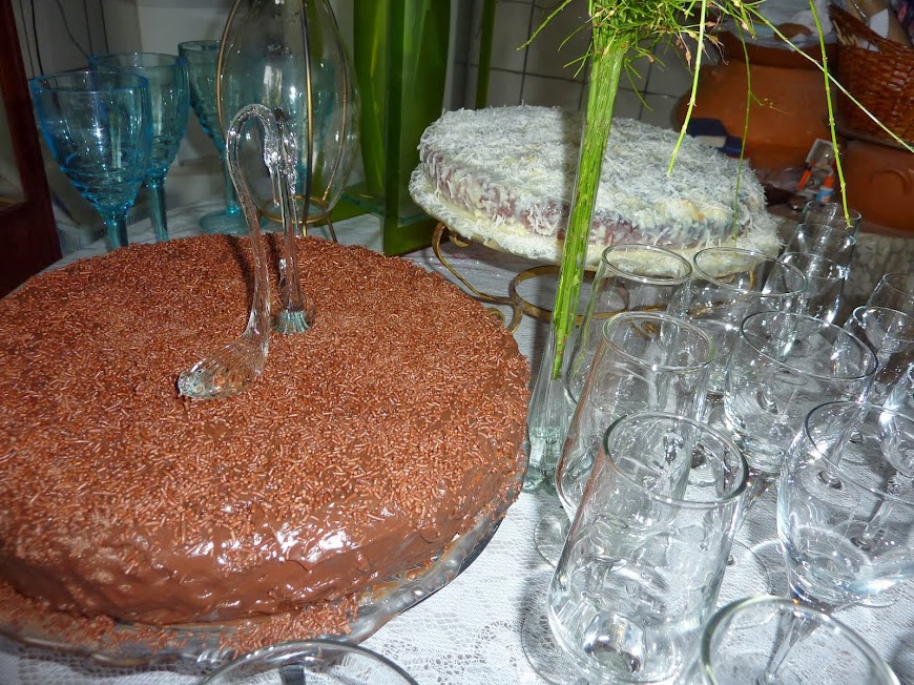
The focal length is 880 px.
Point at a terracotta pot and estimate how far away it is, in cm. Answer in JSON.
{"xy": [768, 113], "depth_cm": 84.8}
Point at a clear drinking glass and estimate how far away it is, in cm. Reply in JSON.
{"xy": [634, 386], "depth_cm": 45.6}
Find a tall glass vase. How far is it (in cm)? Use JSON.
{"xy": [572, 273], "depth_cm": 49.2}
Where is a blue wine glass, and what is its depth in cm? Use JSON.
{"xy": [211, 128], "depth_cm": 77.0}
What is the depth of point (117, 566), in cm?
38.9
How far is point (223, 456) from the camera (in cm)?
42.3
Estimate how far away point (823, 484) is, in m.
0.414
